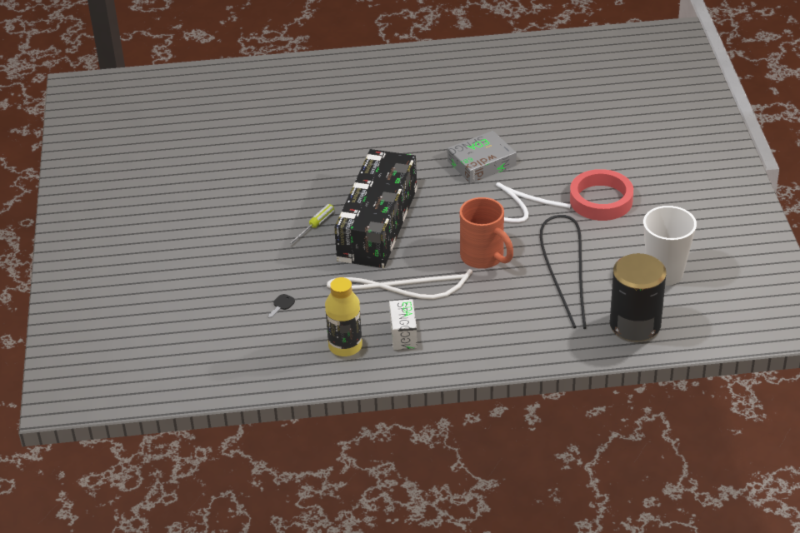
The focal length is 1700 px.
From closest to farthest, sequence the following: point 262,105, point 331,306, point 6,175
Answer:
point 331,306 < point 262,105 < point 6,175

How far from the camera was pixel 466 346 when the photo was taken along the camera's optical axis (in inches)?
95.83

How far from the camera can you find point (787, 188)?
3989 mm

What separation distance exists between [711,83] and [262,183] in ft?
2.60

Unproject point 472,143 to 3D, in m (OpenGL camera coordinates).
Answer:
(0.118, 0.199, -2.745)

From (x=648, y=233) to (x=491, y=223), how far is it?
0.758ft

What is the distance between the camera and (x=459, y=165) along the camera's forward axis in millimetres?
2722

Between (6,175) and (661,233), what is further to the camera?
(6,175)

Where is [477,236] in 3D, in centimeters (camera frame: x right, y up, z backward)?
(11.6, 4.5, -251.6)

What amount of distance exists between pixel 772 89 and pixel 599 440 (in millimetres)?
1301

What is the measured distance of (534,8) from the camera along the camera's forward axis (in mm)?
4599

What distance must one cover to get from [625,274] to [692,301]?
0.550 feet

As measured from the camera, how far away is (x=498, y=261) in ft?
8.41

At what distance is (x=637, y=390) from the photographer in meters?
3.51

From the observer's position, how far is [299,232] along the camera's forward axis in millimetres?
2634

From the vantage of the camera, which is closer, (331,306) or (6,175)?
(331,306)

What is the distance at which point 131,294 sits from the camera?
2540mm
